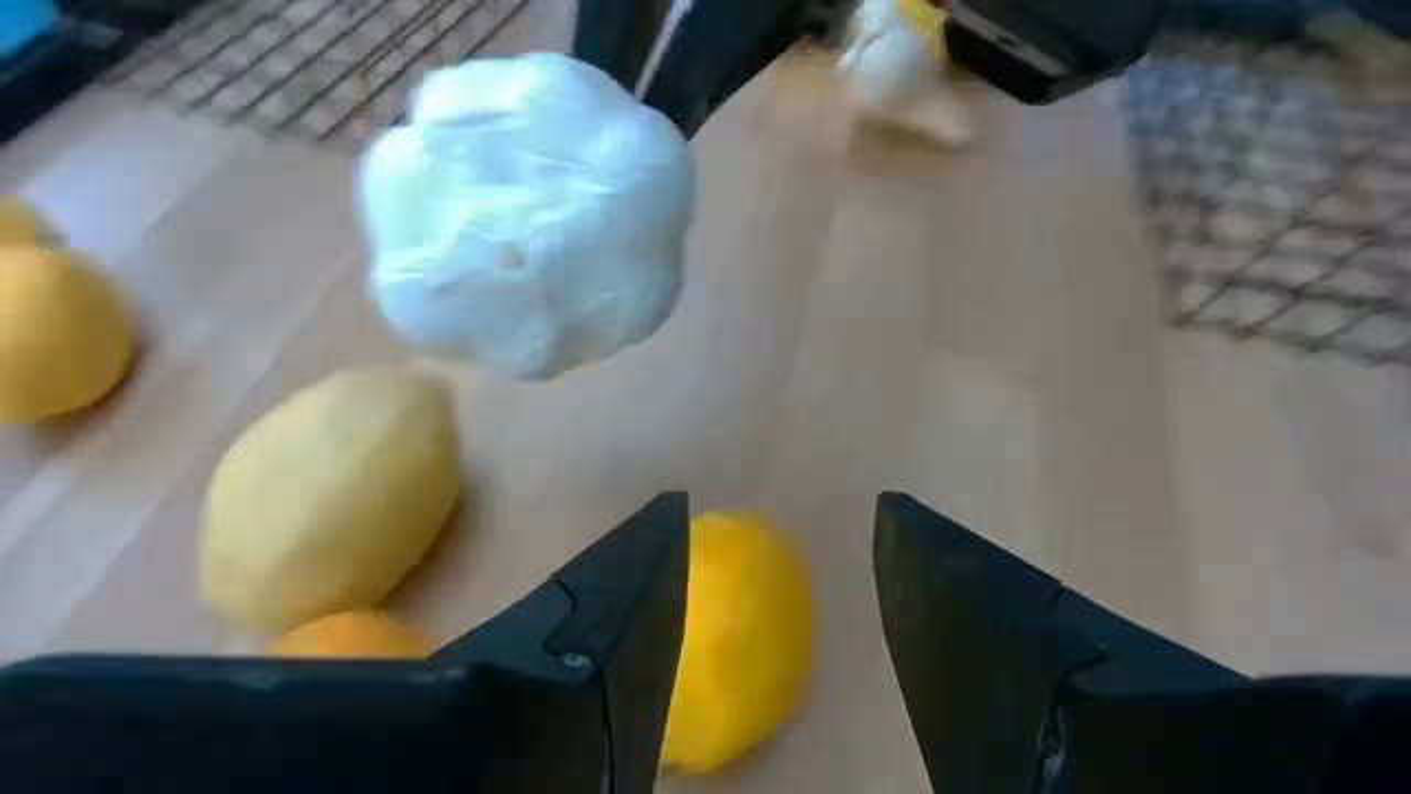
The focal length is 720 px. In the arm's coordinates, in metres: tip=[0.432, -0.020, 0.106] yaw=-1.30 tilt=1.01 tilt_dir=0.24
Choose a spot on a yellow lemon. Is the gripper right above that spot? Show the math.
Yellow lemon: pixel (728, 631)
Where the gripper would land: (743, 676)
Gap right in the picture ≈ -0.004 m
Gap up in the picture ≈ 0.008 m
Picture right, in the arm's axes = (cos(yaw), sin(yaw)) = (cos(-1.30), sin(-1.30)) = (0.267, -0.964)
Picture up, in the arm's axes = (-sin(yaw), cos(yaw)) = (0.964, 0.267)
Move = gap right * picture right + gap up * picture up = -0.004 * (0.267, -0.964) + 0.008 * (0.964, 0.267) = (0.007, 0.006) m
Target = tip + move = (0.432, -0.020) + (0.007, 0.006) = (0.439, -0.014) m
Length of the move = sqrt(0.007^2 + 0.006^2) = 0.009 m
Lined up (within 0.02 m)? 0.009 < 0.02, so yes
